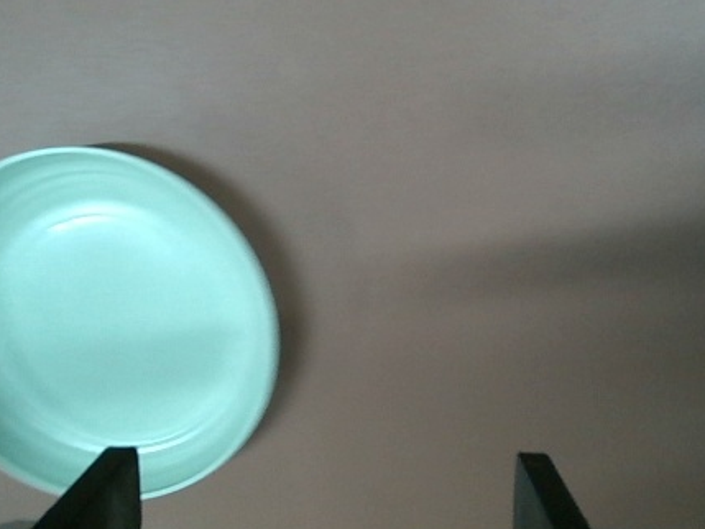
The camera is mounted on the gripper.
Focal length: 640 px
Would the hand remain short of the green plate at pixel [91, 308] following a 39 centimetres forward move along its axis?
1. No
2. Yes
1.
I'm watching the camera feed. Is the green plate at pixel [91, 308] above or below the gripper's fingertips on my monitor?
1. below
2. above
2.
